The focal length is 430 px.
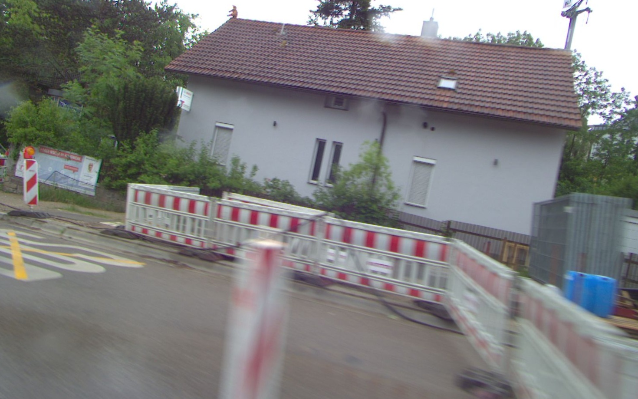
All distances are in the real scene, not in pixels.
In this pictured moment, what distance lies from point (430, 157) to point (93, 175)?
36.1ft

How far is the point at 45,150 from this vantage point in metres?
14.5

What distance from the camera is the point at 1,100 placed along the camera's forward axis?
69.9 ft

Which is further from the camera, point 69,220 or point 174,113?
point 174,113

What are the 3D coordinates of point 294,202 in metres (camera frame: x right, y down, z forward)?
(-0.75, 0.08, 13.04)

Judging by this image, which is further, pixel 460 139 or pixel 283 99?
pixel 283 99

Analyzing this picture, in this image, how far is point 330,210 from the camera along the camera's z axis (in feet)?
41.7

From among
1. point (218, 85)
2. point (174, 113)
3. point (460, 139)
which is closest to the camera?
point (460, 139)

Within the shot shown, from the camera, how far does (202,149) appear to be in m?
16.0

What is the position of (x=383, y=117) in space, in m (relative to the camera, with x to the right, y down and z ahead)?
(2.11, -2.60, 14.13)

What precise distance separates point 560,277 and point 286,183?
8014 millimetres

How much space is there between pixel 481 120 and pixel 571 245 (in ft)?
20.6

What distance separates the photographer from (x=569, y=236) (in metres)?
8.14

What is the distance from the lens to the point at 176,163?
13.2 meters

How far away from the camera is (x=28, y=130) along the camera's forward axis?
45.8 ft

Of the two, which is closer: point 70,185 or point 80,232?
point 80,232

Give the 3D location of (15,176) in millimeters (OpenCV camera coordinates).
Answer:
(-10457, -750, 14754)

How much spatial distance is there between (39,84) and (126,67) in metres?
15.4

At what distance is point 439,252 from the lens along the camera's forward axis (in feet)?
20.8

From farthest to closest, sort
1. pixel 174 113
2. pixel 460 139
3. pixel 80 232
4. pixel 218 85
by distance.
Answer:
pixel 218 85 > pixel 174 113 > pixel 460 139 > pixel 80 232

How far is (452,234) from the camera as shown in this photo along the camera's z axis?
12.1 metres

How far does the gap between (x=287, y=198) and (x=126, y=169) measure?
5270 millimetres

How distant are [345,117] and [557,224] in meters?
7.52
